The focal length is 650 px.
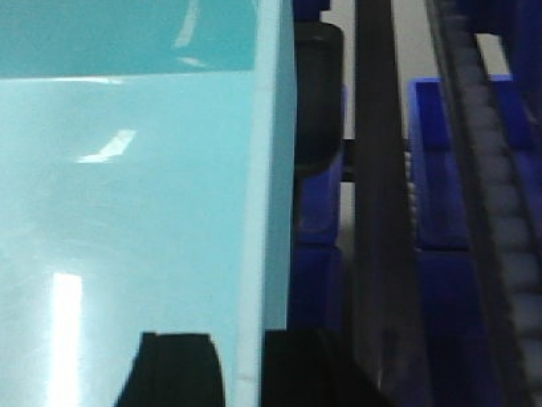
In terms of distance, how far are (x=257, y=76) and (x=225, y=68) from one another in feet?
0.36

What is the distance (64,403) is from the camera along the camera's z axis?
19.6cm

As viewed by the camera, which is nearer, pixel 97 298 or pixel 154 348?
pixel 154 348

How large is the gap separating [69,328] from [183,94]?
9.0 centimetres

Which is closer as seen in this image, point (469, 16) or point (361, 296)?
point (361, 296)

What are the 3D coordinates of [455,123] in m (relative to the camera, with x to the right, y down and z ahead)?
(0.166, -0.072, 0.607)

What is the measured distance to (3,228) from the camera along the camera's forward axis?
8.44 inches

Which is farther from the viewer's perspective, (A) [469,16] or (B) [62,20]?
(A) [469,16]

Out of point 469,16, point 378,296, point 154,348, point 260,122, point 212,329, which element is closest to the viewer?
point 154,348

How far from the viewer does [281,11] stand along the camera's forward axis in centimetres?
14.3

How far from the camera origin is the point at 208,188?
21.9cm

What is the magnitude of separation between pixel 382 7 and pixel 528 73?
0.26 m

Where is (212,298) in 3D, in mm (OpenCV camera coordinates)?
(-18, 30, 207)

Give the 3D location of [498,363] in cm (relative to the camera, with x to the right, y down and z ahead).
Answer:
(14.1, 10.0, 42.2)

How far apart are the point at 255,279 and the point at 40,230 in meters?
0.12

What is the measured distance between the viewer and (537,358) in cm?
41.1

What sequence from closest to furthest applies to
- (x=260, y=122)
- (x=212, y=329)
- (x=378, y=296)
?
(x=260, y=122), (x=212, y=329), (x=378, y=296)

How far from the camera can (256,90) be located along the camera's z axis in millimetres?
132

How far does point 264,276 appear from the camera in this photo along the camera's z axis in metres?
0.12

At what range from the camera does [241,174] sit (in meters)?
0.22

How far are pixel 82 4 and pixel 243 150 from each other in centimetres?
7.4

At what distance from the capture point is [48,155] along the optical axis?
222 mm

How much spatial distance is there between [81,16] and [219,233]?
8.9 cm
